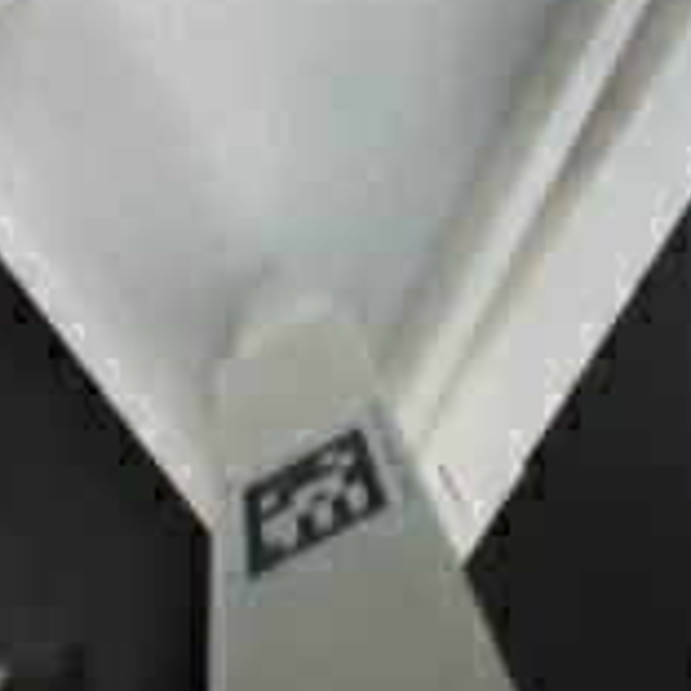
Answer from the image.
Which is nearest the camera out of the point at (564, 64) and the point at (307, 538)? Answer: point at (307, 538)
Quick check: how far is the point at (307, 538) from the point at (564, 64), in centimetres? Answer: 11.2
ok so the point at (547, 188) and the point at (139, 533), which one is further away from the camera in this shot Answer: point at (139, 533)
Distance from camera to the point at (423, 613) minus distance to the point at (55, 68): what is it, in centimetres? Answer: -9.0
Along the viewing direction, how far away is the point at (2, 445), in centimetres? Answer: 18.9
